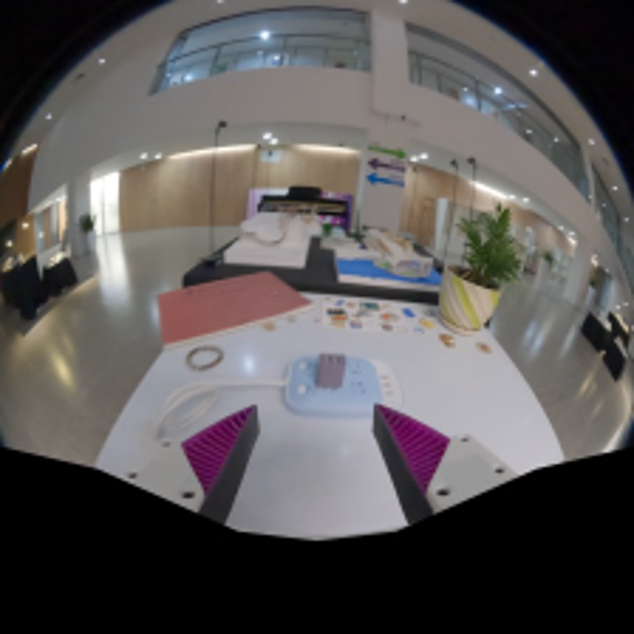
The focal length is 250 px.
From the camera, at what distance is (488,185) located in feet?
13.661

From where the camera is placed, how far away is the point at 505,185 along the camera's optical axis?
11.377 ft

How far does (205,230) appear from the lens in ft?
17.803

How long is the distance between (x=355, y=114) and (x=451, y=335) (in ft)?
12.105

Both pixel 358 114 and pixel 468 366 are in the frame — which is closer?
pixel 468 366

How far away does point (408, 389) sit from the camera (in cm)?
41.0

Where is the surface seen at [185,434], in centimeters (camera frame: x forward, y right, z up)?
(28.0, -18.5, -16.6)

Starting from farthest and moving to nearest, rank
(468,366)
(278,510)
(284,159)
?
(284,159) → (468,366) → (278,510)

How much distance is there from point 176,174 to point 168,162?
0.494 metres

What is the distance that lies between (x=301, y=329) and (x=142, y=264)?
4022 mm

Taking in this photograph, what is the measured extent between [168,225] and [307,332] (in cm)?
675.8

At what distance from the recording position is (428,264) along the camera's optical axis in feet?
2.911

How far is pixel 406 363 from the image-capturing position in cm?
47.6

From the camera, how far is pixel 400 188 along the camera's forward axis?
3174mm

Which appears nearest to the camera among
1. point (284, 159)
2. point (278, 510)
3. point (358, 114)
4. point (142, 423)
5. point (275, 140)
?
point (278, 510)

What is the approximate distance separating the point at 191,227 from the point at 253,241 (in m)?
5.791

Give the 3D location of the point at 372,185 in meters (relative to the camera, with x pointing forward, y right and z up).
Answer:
(3.199, 0.800, 1.907)

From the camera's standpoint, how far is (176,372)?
0.384 meters

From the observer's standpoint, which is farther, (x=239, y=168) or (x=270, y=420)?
(x=239, y=168)

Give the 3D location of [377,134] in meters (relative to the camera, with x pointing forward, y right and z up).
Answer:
(2.785, 0.877, 2.633)

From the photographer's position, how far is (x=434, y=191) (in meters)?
4.873

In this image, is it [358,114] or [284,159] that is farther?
[284,159]

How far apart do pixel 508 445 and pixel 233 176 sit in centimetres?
627.5
